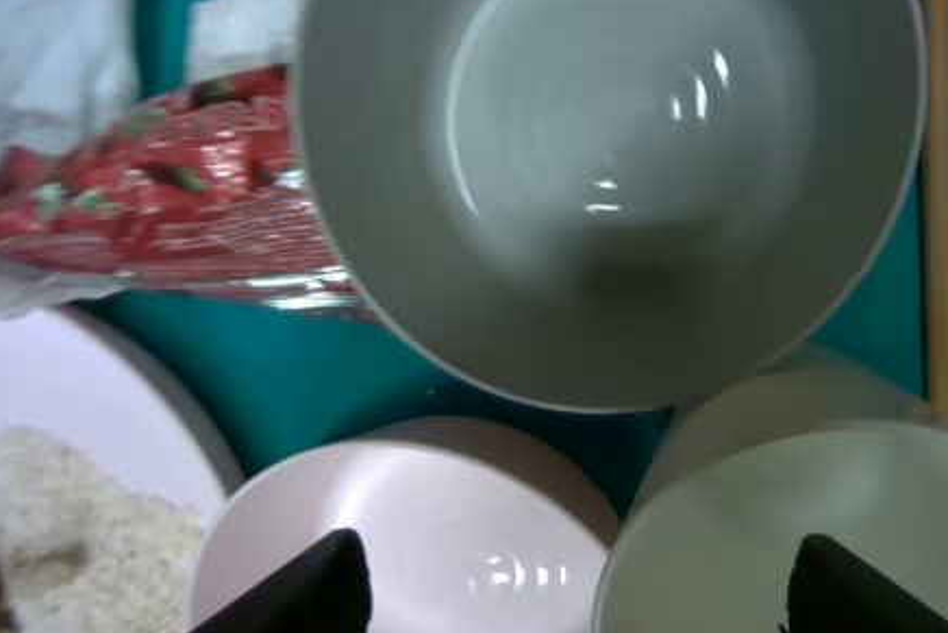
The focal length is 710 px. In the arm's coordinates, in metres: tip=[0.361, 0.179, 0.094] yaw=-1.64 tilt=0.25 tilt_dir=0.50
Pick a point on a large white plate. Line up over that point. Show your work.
Large white plate: pixel (44, 370)
Where the gripper would land: (628, 369)
Gap right in the picture ≈ -0.180 m
Gap up in the picture ≈ -0.009 m
Picture right, in the arm's axes = (cos(yaw), sin(yaw)) = (cos(-1.64), sin(-1.64)) = (-0.069, -0.998)
Picture up, in the arm's axes = (-sin(yaw), cos(yaw)) = (0.998, -0.069)
Move = gap right × picture right + gap up × picture up = -0.180 × (-0.069, -0.998) + (-0.009) × (0.998, -0.069) = (0.003, 0.180) m
Target = tip + move = (0.361, 0.179) + (0.003, 0.180) = (0.364, 0.359) m
Distance to move = √(0.003² + 0.180²) = 0.180 m
Lined up before moving (within 0.02 m)? 0.180 ≥ 0.02, so no
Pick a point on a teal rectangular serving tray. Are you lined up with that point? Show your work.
Teal rectangular serving tray: pixel (301, 381)
Where the gripper would land: (628, 369)
Gap right in the picture ≈ -0.098 m
Gap up in the picture ≈ -0.010 m
Picture right, in the arm's axes = (cos(yaw), sin(yaw)) = (cos(-1.64), sin(-1.64)) = (-0.069, -0.998)
Picture up, in the arm's axes = (-sin(yaw), cos(yaw)) = (0.998, -0.069)
Move = gap right × picture right + gap up × picture up = -0.098 × (-0.069, -0.998) + (-0.010) × (0.998, -0.069) = (-0.003, 0.098) m
Target = tip + move = (0.361, 0.179) + (-0.003, 0.098) = (0.358, 0.277) m
Distance to move = √((-0.003)² + 0.098²) = 0.098 m
Lined up (within 0.02 m)? 0.098 ≥ 0.02, so no
